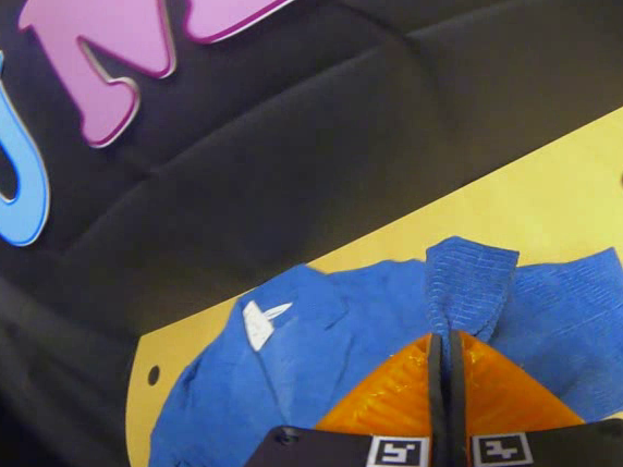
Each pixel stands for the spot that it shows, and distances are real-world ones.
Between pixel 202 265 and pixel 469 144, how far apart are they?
0.426 m

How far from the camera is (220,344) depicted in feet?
1.681

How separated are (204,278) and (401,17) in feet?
1.600

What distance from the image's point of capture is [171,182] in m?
0.414

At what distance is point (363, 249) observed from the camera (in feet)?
1.491

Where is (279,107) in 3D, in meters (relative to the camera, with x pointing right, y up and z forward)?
(-0.040, 0.141, 0.338)

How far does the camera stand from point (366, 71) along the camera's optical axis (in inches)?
11.90

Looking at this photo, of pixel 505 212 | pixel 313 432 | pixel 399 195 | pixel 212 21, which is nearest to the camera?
pixel 313 432

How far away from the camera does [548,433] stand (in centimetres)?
5.6

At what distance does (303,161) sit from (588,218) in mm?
307

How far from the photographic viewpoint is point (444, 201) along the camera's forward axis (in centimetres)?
40.8

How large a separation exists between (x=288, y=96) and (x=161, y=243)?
1.018ft

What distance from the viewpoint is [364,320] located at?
1.134ft

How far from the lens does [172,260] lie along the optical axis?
1.710 ft

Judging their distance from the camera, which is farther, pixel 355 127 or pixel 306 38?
pixel 355 127

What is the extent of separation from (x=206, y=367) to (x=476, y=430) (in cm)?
51.4

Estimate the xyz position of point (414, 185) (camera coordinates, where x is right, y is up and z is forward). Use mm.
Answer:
(123, 66, 405)

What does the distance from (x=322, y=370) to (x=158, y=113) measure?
1.156 ft

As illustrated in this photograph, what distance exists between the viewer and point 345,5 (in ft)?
0.833

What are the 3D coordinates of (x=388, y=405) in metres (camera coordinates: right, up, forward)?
(0.018, -0.059, 0.092)

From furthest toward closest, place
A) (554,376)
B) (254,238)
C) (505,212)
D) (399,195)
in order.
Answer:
(254,238) → (399,195) → (505,212) → (554,376)

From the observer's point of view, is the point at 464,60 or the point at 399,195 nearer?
the point at 464,60
